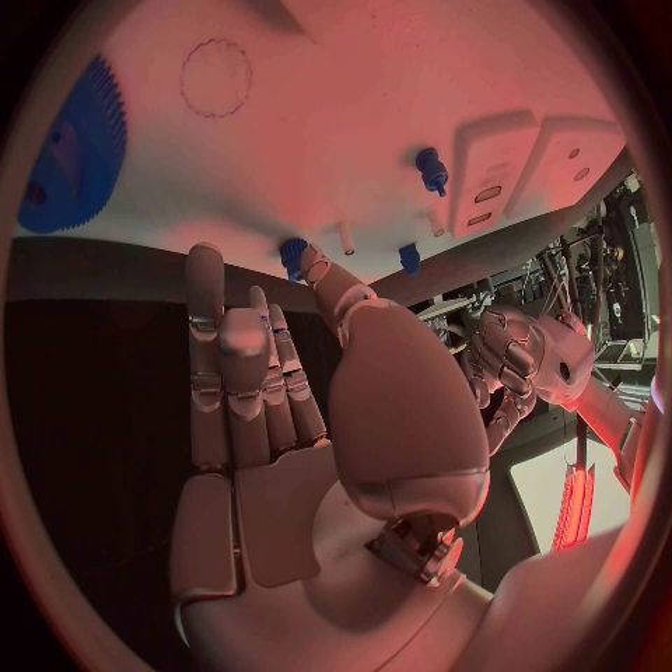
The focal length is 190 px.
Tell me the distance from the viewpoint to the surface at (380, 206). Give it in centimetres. 11.4 cm or so.
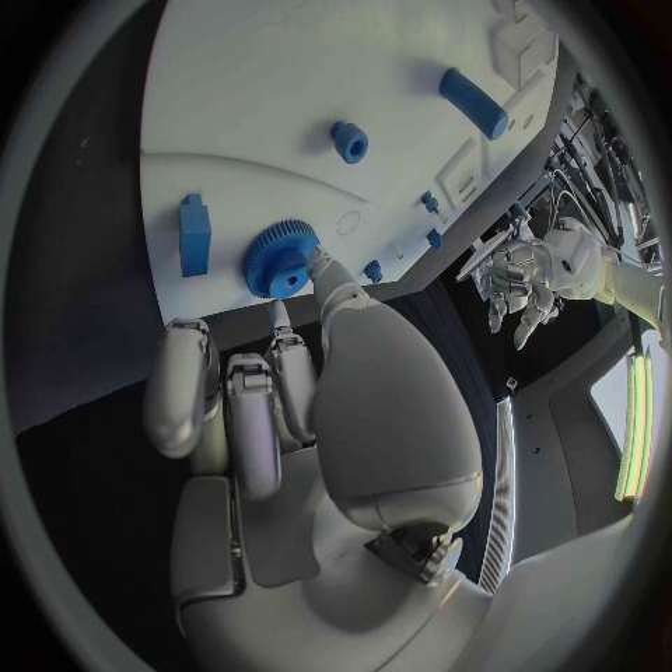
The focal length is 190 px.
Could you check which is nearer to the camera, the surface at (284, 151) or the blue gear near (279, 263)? The surface at (284, 151) is nearer.
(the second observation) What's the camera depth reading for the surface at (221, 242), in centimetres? 9.5 cm from the camera.
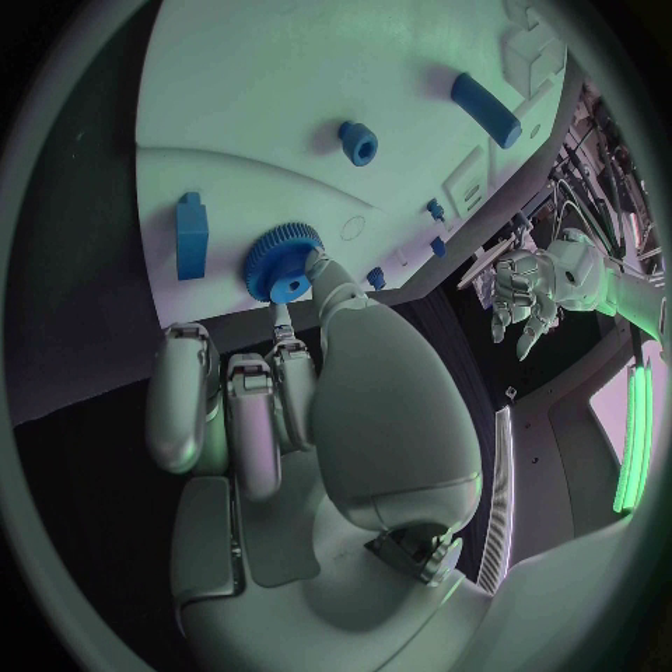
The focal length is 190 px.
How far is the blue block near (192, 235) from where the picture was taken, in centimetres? Looks like 5.4 cm.
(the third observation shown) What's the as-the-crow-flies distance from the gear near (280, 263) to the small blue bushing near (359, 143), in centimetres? That's roughly 7.1 cm.
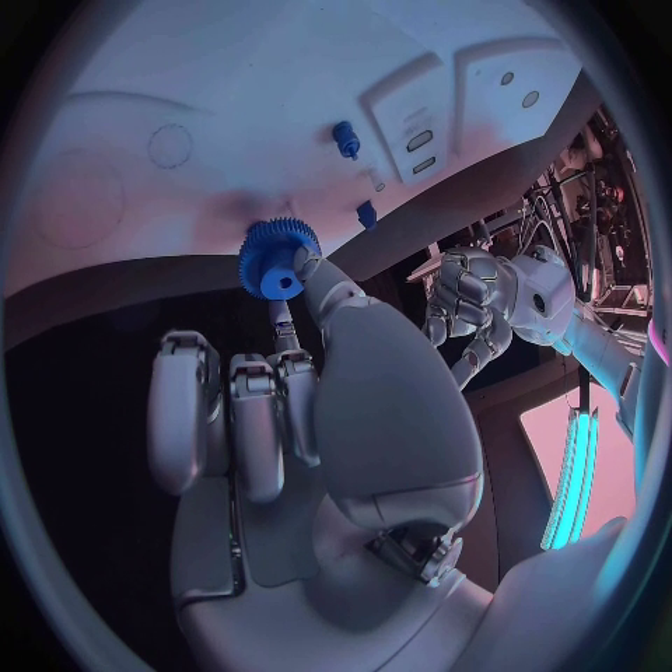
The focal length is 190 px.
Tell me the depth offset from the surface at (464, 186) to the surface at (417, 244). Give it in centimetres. The surface at (417, 244) is 25.8 cm farther back.
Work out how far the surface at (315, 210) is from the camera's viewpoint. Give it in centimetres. Roughly 17.2 cm from the viewpoint.
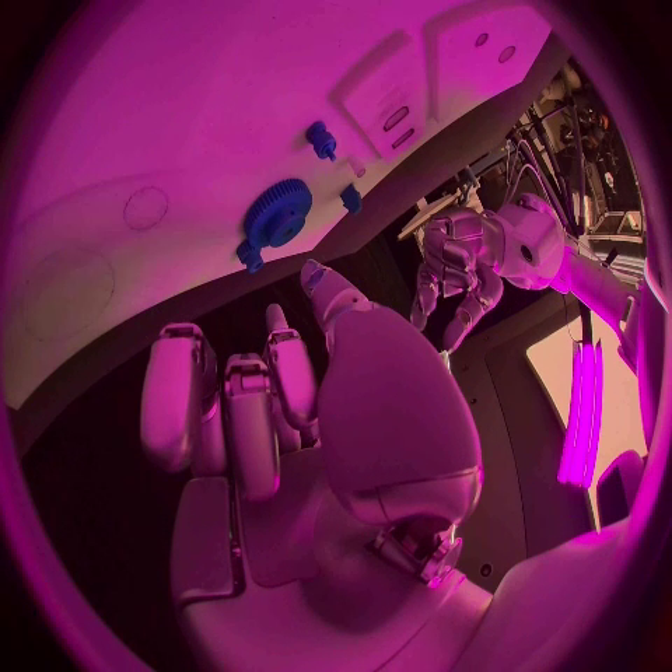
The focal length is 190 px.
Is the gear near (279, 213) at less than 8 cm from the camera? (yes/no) No
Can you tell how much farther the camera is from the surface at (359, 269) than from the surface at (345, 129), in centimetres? My estimate is 135.1 cm.
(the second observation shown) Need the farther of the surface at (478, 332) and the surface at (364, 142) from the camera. The surface at (478, 332), it's more distant.
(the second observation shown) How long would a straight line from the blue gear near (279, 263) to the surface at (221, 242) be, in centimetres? They're about 3.8 cm apart.
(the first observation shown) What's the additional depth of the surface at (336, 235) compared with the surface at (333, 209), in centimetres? Looks like 2.9 cm.
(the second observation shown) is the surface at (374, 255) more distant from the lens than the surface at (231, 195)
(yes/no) Yes
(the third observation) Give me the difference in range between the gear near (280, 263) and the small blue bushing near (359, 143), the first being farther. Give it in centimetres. That's about 5.3 cm.
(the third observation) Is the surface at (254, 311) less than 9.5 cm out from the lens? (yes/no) No
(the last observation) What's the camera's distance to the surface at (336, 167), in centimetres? It's roughly 13.9 cm from the lens.
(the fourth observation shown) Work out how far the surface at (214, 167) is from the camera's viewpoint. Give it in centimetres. Estimated at 8.0 cm.
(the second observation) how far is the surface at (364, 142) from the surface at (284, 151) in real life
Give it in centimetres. Somewhere around 3.4 cm.
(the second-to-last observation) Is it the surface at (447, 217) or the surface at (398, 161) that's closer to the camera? Should be the surface at (398, 161).
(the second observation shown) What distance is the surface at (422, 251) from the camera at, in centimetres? Approximately 30.9 cm.
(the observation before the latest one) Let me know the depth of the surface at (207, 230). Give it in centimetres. The depth is 12.3 cm.
